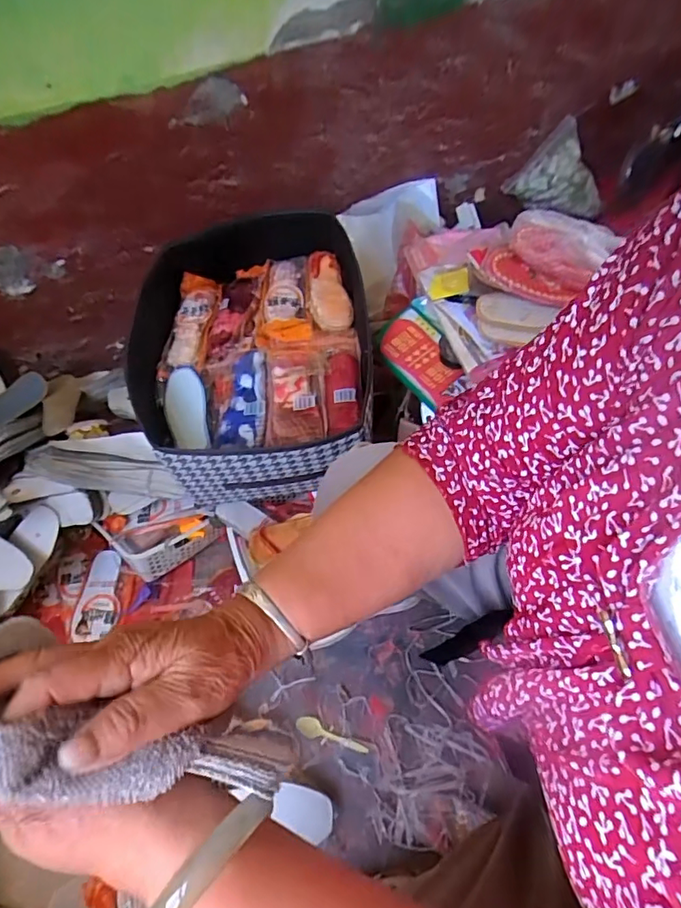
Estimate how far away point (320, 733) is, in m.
0.729
